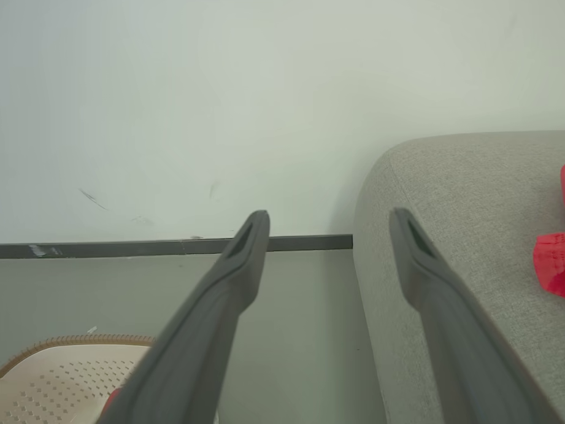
Query: which one closer to camera, the point at (x=519, y=202) or the point at (x=215, y=143)?
Result: The point at (x=519, y=202).
Query: For this image, determine the depth of the point at (x=545, y=6). In cm, please. A rough figure will do.
Result: 39 centimetres.
Query: please estimate depth for the point at (x=191, y=106)
In cm, please. A rough figure will do.
Result: 52 centimetres.
Query: The point at (x=519, y=202) from the point at (x=478, y=209), distance in cm? A rough figure will do.
Result: 4 centimetres.
Query: i need the depth for the point at (x=478, y=209)
In cm, please. A rough figure will do.
Result: 28 centimetres.
